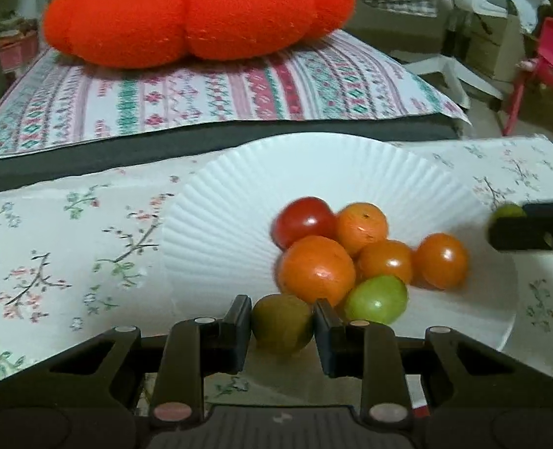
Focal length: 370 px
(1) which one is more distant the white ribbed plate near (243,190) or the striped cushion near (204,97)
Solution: I think the striped cushion.
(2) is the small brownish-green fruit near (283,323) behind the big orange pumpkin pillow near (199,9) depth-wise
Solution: no
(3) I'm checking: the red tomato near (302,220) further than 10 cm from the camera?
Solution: yes
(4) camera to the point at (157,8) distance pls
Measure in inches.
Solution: Roughly 10.1 in.
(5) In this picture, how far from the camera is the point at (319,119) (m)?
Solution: Roughly 0.330 m.
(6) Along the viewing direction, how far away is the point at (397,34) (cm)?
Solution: Maybe 176.3 cm.
